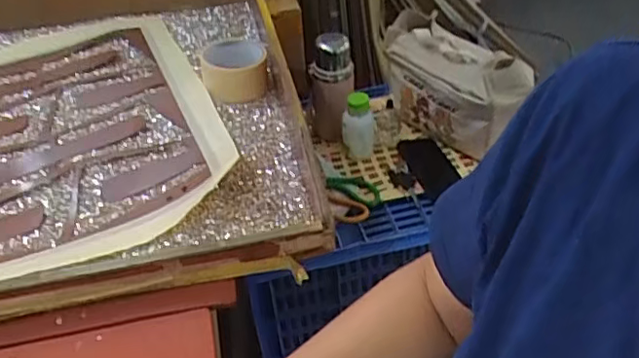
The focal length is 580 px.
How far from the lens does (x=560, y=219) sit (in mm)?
282

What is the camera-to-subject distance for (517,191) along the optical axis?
12.10 inches

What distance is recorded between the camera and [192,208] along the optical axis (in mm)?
595

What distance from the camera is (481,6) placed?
1.84m

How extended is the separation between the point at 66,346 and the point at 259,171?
0.26 metres

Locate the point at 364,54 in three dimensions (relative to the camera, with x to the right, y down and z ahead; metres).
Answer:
(0.122, -0.333, 1.568)

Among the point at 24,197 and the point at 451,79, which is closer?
the point at 24,197

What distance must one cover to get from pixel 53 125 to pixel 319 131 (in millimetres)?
500

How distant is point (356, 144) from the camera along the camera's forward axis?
106.8 cm

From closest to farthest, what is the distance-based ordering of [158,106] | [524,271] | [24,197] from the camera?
[524,271], [24,197], [158,106]

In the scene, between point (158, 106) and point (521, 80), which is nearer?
point (158, 106)

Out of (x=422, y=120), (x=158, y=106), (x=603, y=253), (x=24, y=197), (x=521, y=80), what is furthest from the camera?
(x=422, y=120)

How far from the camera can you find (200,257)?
1.793 ft

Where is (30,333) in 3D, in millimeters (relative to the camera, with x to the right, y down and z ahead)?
(-264, 141, 534)

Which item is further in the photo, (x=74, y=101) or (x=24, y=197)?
(x=74, y=101)

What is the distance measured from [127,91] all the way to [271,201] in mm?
298

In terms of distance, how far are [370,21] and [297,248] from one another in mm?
1103

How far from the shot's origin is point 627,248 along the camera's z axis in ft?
0.82

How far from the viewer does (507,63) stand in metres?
0.99

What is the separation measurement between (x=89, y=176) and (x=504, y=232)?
518mm

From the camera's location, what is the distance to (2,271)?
1.813ft

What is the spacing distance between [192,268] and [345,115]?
1.852 feet

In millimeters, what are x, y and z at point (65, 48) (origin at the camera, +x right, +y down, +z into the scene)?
(-374, -193, 861)
